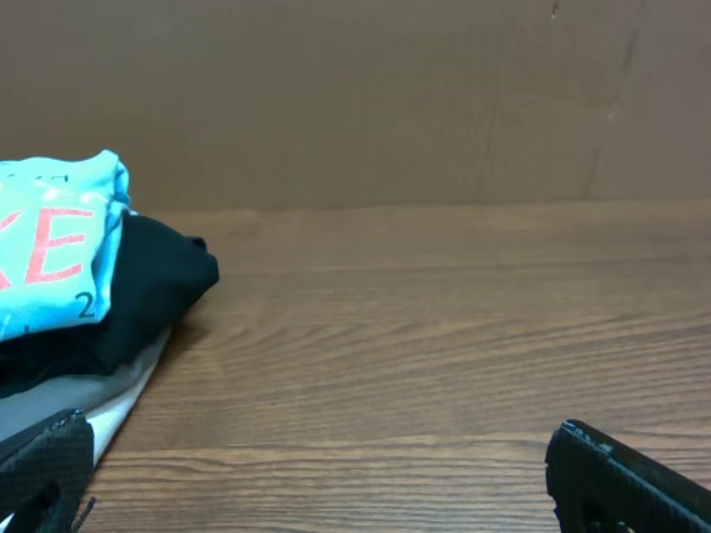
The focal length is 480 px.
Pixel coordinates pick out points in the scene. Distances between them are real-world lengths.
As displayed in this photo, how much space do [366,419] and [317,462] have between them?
1.79 inches

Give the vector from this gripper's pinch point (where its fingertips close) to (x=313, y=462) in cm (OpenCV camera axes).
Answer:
(-1.8, 8.3, 19.0)

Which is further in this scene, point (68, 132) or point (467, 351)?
point (68, 132)

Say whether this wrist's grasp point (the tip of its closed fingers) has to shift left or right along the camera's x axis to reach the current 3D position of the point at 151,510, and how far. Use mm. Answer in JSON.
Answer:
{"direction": "left", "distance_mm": 104}

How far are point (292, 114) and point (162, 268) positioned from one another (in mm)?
300

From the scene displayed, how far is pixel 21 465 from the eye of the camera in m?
0.071

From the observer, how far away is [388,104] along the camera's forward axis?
561 mm

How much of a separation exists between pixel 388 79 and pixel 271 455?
425 millimetres

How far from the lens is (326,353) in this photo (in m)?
0.372

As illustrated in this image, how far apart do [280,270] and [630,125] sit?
0.465 metres

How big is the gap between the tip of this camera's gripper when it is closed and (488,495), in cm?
21.5

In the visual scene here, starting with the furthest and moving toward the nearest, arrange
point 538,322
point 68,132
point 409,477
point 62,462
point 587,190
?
point 587,190 > point 68,132 > point 538,322 > point 409,477 > point 62,462

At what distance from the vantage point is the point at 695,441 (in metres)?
0.309

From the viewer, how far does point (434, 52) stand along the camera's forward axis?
1.760 feet

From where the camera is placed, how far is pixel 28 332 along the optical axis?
24.5cm

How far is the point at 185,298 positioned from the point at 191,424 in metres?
0.086

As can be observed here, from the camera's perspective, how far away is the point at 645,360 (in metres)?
0.375

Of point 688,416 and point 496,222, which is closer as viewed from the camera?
point 688,416

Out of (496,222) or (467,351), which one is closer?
(467,351)

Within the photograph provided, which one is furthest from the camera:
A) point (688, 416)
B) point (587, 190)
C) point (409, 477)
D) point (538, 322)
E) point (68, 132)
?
point (587, 190)

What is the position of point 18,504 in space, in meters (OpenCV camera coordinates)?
(-0.052, 0.037, 0.070)

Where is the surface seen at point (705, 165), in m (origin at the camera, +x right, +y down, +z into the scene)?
(0.452, -0.131, 0.647)

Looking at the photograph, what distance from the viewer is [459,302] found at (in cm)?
43.6

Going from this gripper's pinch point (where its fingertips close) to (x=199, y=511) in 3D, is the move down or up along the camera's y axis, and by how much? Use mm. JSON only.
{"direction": "down", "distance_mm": 99}

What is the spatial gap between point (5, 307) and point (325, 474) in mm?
198

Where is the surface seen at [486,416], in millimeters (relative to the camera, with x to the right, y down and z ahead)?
(86, 99, 322)

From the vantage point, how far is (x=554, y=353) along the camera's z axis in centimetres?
38.0
